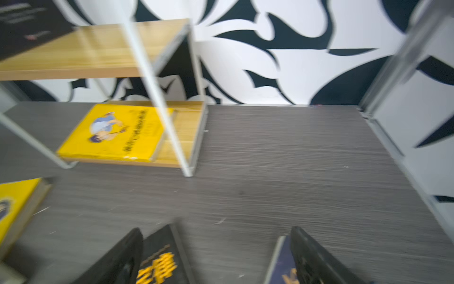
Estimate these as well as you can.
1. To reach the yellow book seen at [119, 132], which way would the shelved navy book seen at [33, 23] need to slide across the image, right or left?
Right.
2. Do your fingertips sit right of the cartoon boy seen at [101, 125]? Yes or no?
Yes.
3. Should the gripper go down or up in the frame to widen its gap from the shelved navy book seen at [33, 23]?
Down.
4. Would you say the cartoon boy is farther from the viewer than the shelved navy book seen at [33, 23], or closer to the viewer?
Farther.
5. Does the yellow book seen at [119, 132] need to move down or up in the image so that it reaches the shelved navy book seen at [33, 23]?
Up.
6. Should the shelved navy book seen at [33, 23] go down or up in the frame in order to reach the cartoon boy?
Down.
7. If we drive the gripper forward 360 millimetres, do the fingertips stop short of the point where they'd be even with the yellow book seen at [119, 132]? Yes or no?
No.
